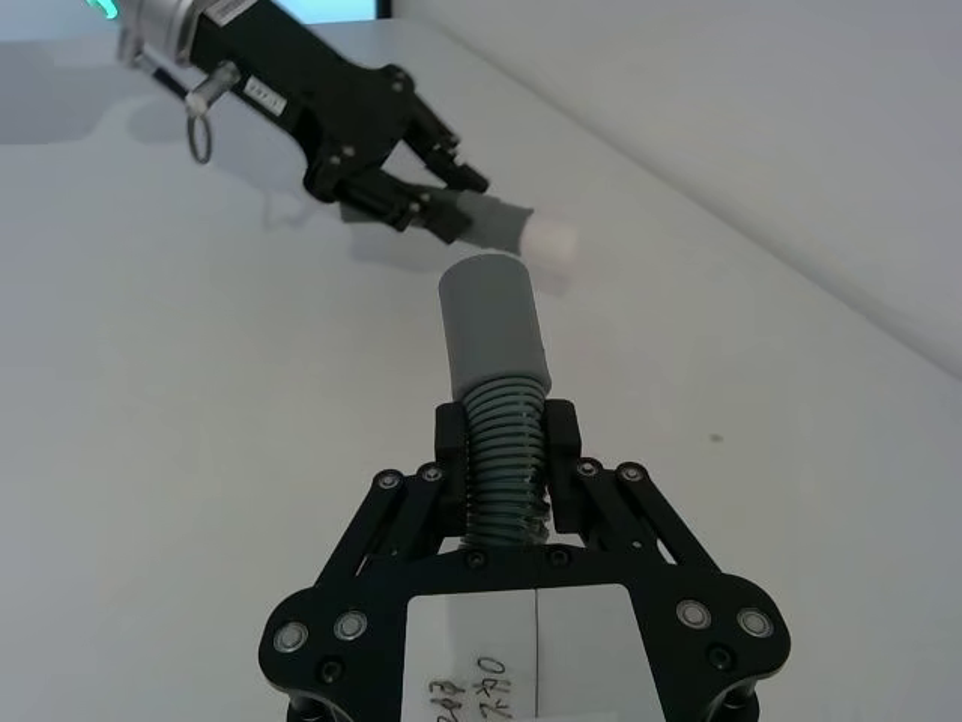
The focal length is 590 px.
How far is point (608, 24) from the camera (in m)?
0.491
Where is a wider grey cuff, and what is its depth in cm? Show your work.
Location: (490, 322)
Edges: (445, 332), (537, 320)
Apparent size = √((537 − 445)² + (332 − 320)²) = 93 px
True size ≈ 2.8 cm
Depth = focal length × true size ÷ apparent size = 590 × 2.8 ÷ 93 = 17.8 cm
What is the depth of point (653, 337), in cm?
34.9
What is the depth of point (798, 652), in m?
0.234
